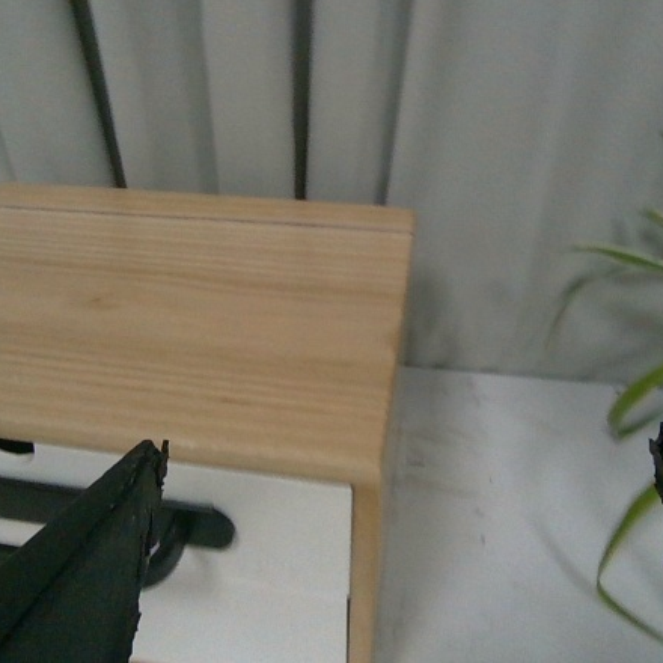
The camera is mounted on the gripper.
The drawer near (264,598) is located 23.6 cm from the end effector's fingertips.
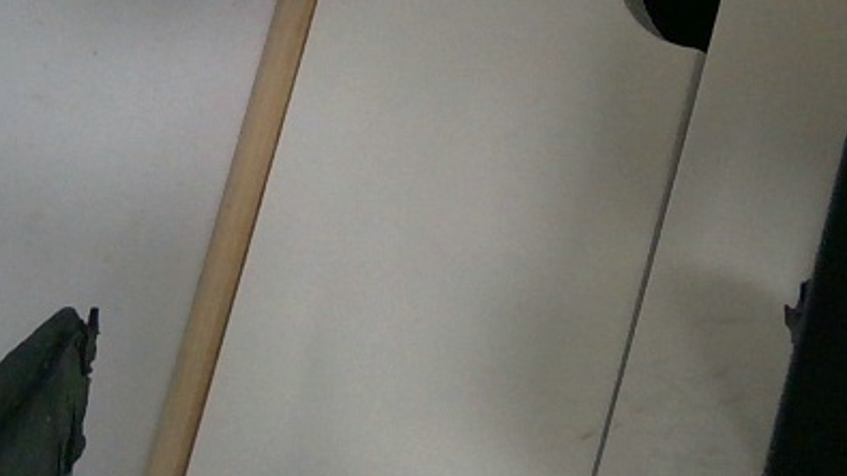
The thin wooden edge strip near (294,13) is located 13.9 cm from the end effector's fingertips.
